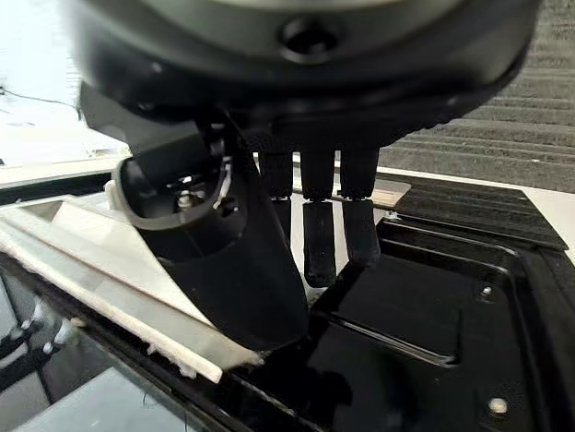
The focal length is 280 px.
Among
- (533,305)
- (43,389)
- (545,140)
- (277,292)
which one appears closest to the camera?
(277,292)

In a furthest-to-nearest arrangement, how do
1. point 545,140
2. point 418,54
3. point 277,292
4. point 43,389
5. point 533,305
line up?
point 545,140 > point 533,305 > point 43,389 > point 277,292 > point 418,54

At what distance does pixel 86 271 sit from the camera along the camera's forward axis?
0.480ft

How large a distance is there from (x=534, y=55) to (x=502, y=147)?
0.147 meters

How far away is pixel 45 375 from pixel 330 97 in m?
0.134

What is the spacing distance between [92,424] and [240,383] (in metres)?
0.047

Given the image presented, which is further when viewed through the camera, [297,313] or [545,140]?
[545,140]

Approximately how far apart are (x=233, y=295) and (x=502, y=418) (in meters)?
0.117

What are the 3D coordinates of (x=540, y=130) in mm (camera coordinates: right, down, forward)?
(433, -146, 474)

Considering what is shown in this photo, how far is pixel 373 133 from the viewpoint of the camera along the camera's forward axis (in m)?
0.074

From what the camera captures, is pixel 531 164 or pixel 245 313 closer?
pixel 245 313

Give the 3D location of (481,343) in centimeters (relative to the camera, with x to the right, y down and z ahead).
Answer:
(9.6, 6.3, 13.4)

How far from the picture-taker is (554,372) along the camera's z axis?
11.0 centimetres

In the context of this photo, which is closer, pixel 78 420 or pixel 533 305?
pixel 78 420

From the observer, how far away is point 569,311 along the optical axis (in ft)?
0.460

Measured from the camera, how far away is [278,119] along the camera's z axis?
2.44 inches

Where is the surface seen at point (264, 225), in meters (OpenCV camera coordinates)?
(-0.005, 0.002, 0.068)

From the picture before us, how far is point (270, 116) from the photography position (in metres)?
0.061

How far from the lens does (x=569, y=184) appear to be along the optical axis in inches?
18.47

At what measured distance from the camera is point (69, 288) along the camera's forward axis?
13.8 centimetres

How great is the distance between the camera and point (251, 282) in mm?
63

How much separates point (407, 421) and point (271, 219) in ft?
0.308
